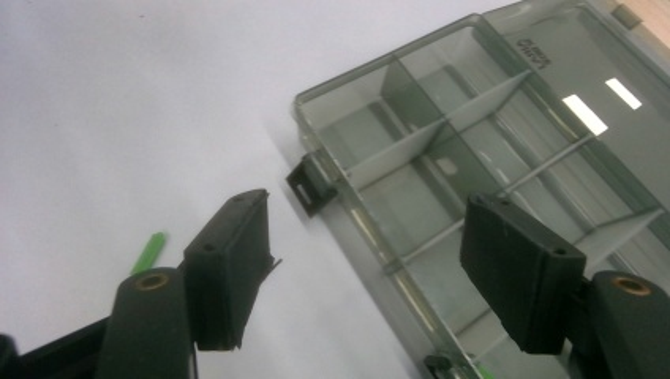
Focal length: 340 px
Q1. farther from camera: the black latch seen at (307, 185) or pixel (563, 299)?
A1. the black latch seen at (307, 185)

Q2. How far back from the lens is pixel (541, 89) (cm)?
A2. around 19.1 centimeters

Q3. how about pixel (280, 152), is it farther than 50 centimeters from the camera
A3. no

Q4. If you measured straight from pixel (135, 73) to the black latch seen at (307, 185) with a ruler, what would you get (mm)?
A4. around 141 millimeters

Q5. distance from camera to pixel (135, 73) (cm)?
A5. around 22.2 centimeters

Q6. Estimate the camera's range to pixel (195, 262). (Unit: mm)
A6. around 69 millimeters

